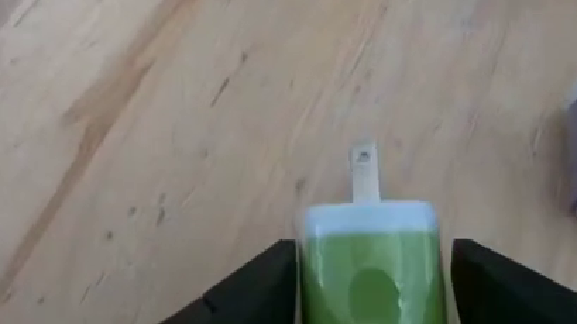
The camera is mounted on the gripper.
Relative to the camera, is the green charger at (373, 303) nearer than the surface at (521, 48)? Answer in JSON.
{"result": true}
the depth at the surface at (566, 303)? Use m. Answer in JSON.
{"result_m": 0.067}
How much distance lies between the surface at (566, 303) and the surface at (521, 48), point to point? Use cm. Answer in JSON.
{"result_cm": 9.2}
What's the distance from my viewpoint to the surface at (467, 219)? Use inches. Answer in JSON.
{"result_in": 4.5}
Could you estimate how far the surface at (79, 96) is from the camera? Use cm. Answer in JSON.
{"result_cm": 13.3}
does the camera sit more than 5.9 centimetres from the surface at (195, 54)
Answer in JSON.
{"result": true}
